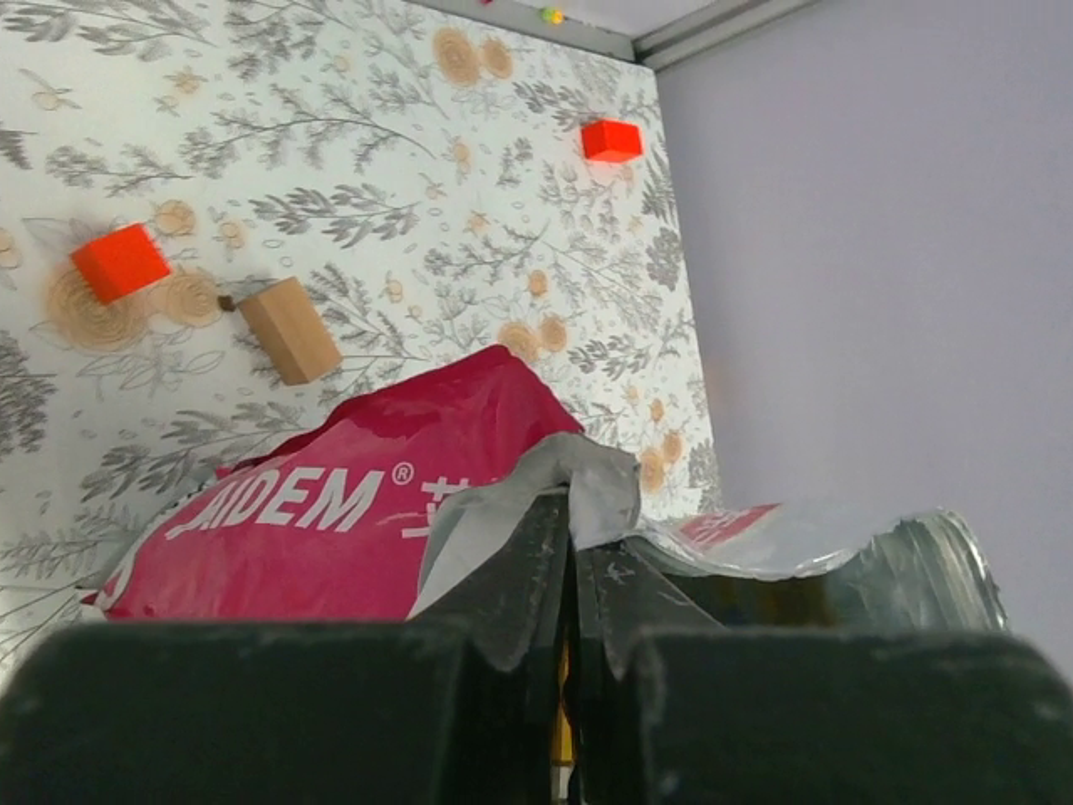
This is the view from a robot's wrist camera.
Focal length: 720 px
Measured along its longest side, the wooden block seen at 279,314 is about 5.1 cm.
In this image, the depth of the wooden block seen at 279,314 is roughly 35.9 cm.
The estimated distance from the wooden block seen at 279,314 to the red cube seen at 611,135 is 33.5 cm.
